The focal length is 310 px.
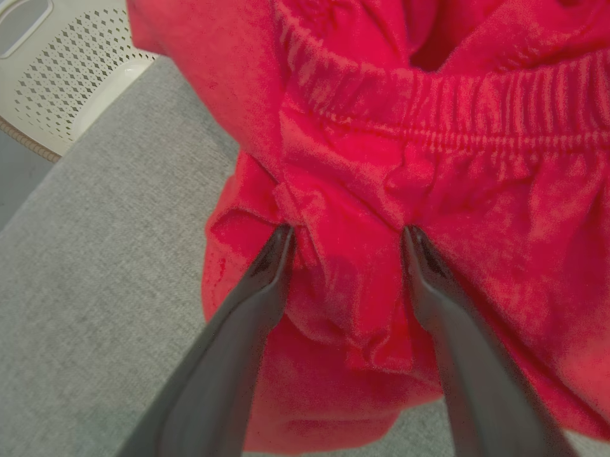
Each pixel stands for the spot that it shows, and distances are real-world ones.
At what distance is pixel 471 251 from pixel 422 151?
0.120 feet

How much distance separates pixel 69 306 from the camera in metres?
0.13

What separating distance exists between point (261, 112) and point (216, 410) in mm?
90

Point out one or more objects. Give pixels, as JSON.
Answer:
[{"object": "red garment", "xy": [535, 266]}]

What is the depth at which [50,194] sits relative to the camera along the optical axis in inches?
5.92

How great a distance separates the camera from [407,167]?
10.1cm

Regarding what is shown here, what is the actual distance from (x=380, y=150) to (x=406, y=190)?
0.054ft

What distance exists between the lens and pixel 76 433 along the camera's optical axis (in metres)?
0.13

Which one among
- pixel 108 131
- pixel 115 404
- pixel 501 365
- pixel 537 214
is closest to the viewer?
pixel 501 365

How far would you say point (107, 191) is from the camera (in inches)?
5.63

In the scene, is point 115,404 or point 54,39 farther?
point 54,39

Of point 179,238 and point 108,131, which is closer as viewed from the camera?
point 179,238

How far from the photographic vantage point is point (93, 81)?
0.52 metres

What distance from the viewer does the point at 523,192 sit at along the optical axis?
0.09 metres

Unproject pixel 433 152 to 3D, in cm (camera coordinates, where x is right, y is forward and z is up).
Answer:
(4.3, 9.9, 2.5)

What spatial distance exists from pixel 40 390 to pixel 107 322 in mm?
39

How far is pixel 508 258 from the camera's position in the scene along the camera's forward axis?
0.285ft

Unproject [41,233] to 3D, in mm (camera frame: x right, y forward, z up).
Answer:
(-115, 145, -2)
